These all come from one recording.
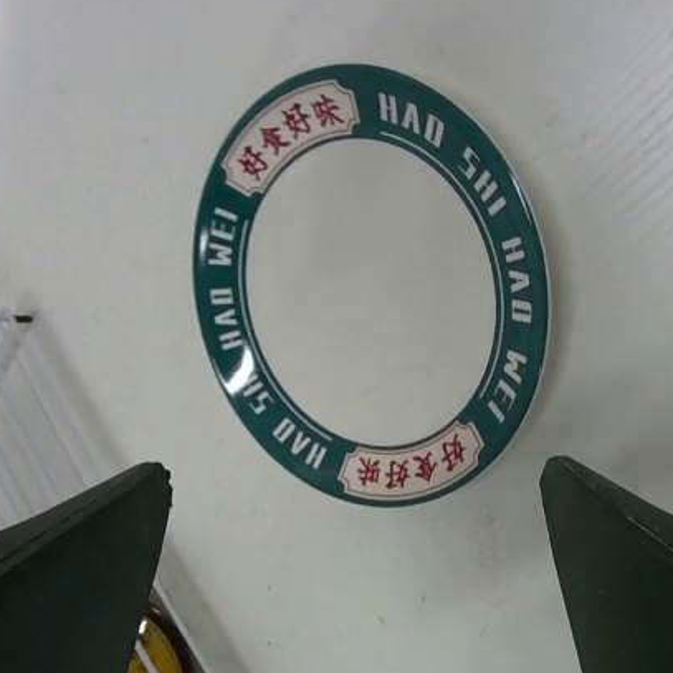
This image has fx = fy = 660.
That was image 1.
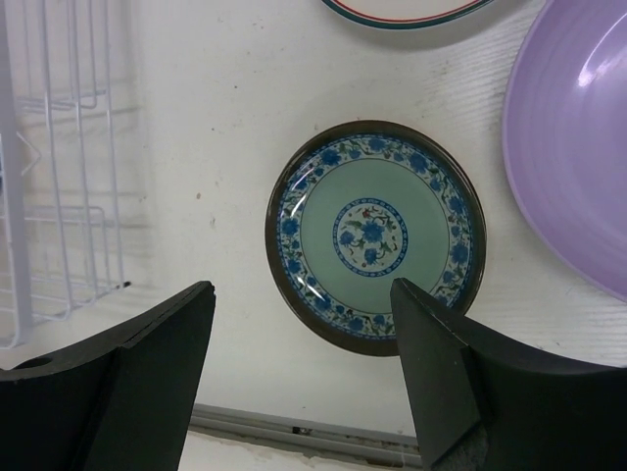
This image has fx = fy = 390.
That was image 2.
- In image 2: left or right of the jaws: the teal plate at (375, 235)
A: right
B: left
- A
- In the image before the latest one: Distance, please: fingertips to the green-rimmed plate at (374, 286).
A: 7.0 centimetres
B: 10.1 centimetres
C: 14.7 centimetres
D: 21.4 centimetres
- C
